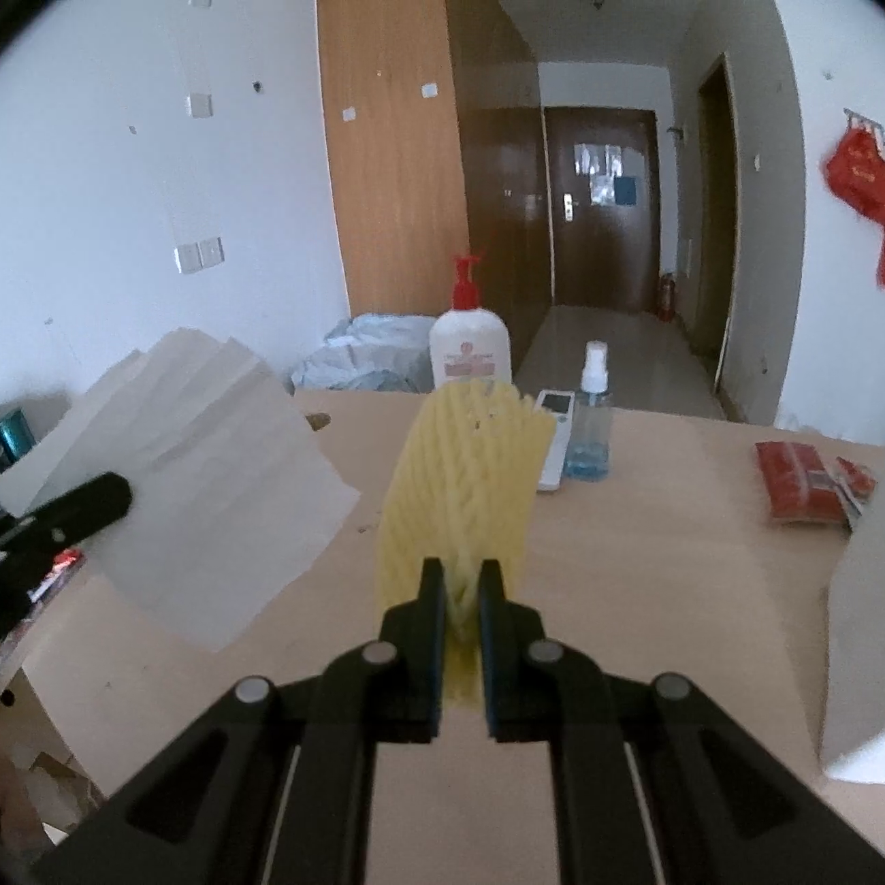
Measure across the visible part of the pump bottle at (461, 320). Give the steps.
Physical size ≈ 6.5 cm
Endpoints: (434, 323), (500, 318)
Apparent size = √((500 − 434)² + (323 − 318)²) = 66 px
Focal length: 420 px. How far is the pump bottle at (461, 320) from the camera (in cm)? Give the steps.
Depth = focal length × physical size / apparent size = 420 × 6.5 / 66 = 41.4 cm
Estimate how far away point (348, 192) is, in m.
1.443
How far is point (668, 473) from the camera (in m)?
0.380
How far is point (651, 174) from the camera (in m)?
2.773
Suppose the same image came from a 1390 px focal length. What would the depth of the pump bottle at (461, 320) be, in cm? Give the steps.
Depth = focal length × physical size / apparent size = 1390 × 6.5 / 66 = 136.9 cm
